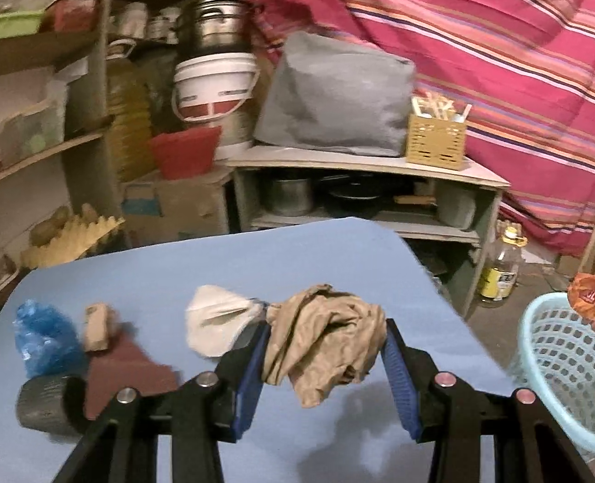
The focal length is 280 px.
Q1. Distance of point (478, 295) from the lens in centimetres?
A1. 96.8

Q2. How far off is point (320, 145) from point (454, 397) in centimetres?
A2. 81.3

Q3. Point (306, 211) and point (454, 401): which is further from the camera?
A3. point (306, 211)

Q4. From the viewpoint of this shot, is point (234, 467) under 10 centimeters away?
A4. no

